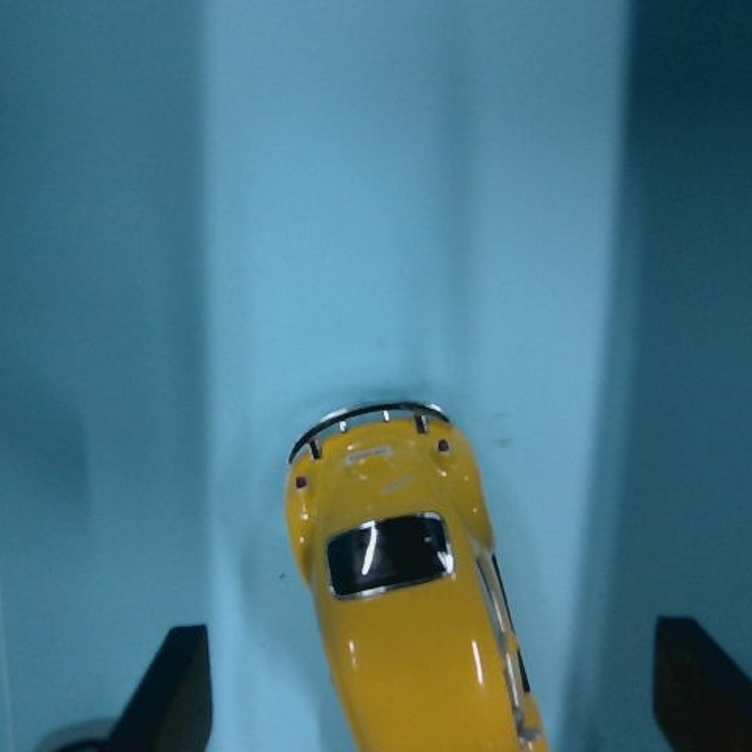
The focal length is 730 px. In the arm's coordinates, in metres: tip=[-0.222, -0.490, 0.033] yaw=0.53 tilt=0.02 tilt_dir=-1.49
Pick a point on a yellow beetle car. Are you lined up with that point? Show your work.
Yellow beetle car: at (392, 539)
Spot straight below the gripper: (426, 638)
Gap right in the picture ≈ -0.007 m
Gap up in the picture ≈ 0.024 m
Picture right, in the arm's axes = (cos(yaw), sin(yaw)) = (cos(0.53), sin(0.53)) = (0.863, 0.506)
Picture up, in the arm's axes = (-sin(yaw), cos(yaw)) = (-0.506, 0.863)
Move = gap right × picture right + gap up × picture up = -0.007 × (0.863, 0.506) + 0.024 × (-0.506, 0.863) = (-0.018, 0.017) m
Goal = tip + move = (-0.222, -0.490) + (-0.018, 0.017) = (-0.240, -0.473) m
Length of the move = √((-0.018)² + 0.017²) = 0.025 m
Lined up (within 0.02 m)? 0.025 ≥ 0.02, so no
